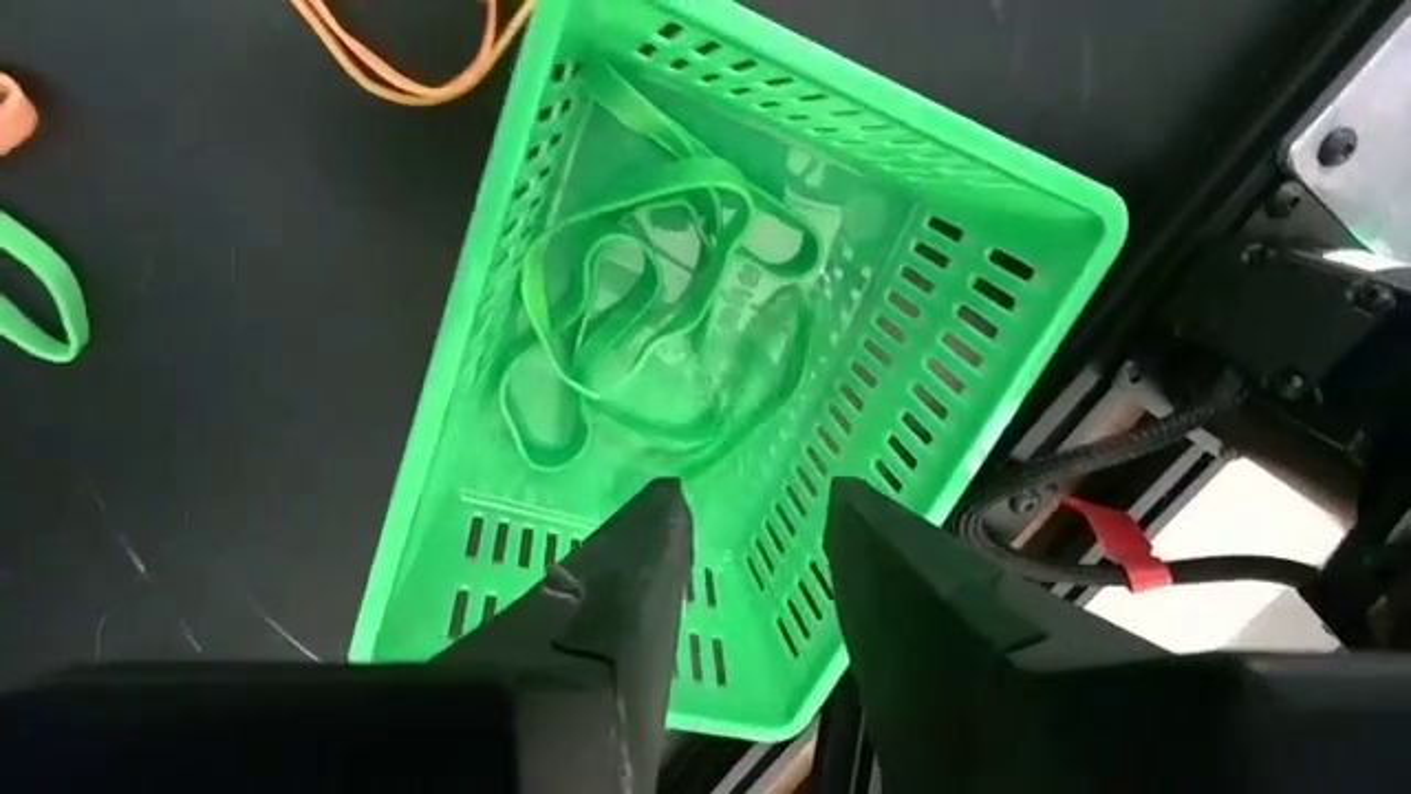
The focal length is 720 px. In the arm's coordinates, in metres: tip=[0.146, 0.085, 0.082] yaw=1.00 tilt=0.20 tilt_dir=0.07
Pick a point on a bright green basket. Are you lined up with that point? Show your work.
Bright green basket: pixel (781, 267)
Where the gripper would land: (704, 302)
Gap right in the picture ~ 0.020 m
Gap up in the picture ~ 0.007 m
Picture right, in the arm's axes = (cos(yaw), sin(yaw)) = (cos(1.00), sin(1.00)) = (0.540, 0.841)
Picture up, in the arm's axes = (-sin(yaw), cos(yaw)) = (-0.841, 0.540)
Move = gap right * picture right + gap up * picture up = 0.020 * (0.540, 0.841) + 0.007 * (-0.841, 0.540) = (0.005, 0.021) m
Goal = tip + move = (0.146, 0.085) + (0.005, 0.021) = (0.151, 0.106) m
Length of the move = sqrt(0.005**2 + 0.021**2) = 0.022 m
Lined up (within 0.02 m)? 0.022 >= 0.02, so no
